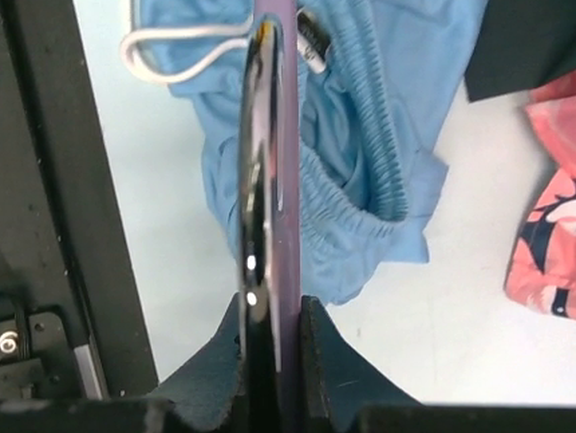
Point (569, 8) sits 0.371m from the camera.
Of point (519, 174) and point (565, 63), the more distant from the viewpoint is point (519, 174).
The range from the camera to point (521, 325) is 0.477m.
